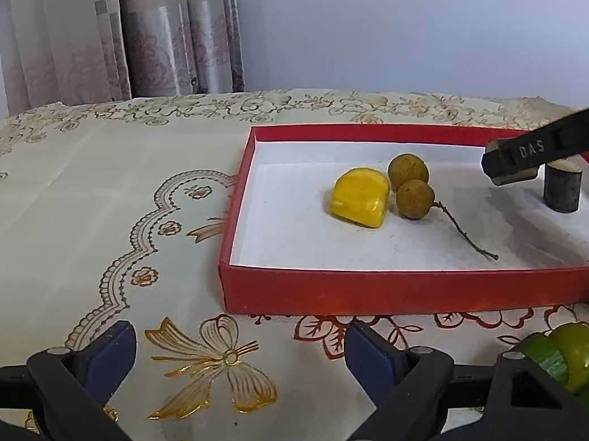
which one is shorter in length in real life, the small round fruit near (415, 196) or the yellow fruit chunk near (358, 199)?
The small round fruit.

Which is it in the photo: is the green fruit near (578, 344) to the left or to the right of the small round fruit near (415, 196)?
Right.

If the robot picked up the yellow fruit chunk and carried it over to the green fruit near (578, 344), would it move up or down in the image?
Down.

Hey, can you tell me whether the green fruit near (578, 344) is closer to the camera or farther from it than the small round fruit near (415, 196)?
Closer.

